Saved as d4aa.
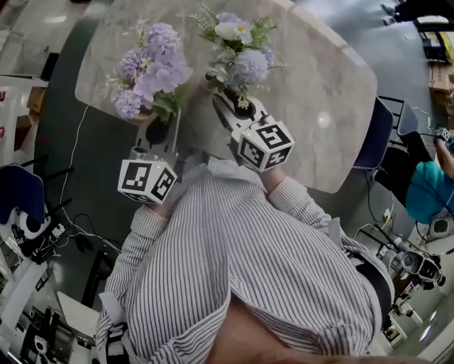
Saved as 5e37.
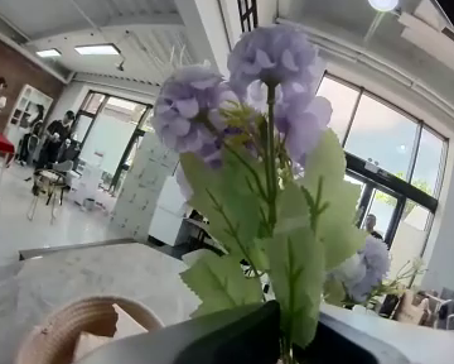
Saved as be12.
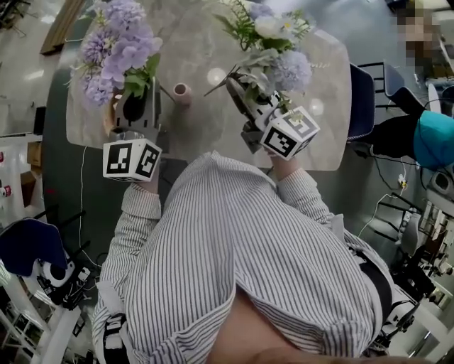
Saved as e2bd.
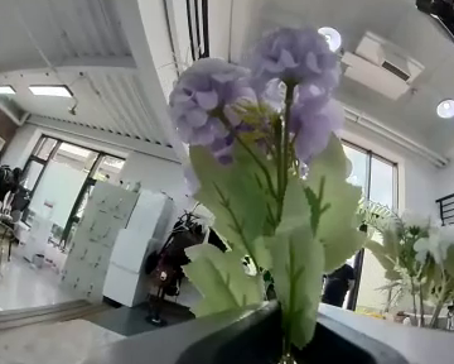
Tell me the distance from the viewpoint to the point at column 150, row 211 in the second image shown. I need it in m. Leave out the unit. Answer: 3.19
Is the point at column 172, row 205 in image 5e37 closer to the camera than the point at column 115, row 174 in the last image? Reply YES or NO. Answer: YES.
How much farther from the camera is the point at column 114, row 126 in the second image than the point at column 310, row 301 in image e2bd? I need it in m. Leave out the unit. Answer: 4.53
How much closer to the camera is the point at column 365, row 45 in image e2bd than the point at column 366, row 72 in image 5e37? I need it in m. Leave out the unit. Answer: 0.43
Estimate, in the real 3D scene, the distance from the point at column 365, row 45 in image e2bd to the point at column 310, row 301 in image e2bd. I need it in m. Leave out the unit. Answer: 4.64
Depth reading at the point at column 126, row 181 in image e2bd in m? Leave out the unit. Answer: 3.31
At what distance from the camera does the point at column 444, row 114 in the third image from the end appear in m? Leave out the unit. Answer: 2.56
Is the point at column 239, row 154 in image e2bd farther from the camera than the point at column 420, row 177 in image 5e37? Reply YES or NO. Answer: NO.
